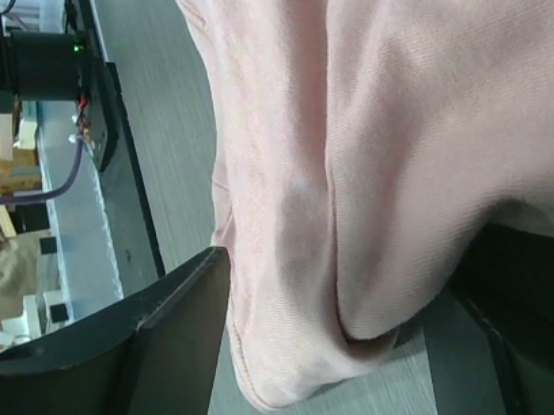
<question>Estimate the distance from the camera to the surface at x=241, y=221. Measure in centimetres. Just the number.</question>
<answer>19</answer>
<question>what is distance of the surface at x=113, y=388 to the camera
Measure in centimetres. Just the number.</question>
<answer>8</answer>
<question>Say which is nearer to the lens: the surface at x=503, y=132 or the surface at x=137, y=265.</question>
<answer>surface at x=503, y=132</answer>
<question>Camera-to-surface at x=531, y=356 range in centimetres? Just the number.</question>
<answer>7</answer>
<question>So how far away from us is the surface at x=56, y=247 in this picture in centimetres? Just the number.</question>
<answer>89</answer>
